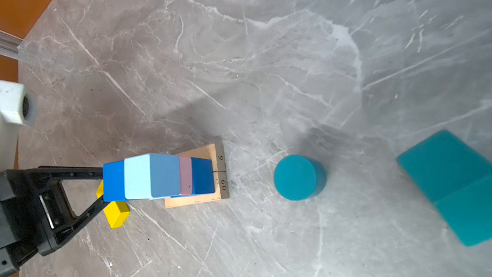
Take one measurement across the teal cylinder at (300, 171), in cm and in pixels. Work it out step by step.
Physical span ≈ 2.9 cm
Opposite edges: (300, 155), (300, 200)
Apparent span = 200 − 155 = 45 px
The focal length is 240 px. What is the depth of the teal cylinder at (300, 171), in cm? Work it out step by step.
Depth = focal length × physical span / apparent span = 240 × 2.9 / 45 = 15.5 cm
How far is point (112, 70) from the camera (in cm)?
36.4
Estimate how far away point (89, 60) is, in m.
0.406
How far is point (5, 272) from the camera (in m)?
0.164
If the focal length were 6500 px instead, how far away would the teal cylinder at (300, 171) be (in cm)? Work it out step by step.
Depth = focal length × physical span / apparent span = 6500 × 2.9 / 45 = 418.9 cm
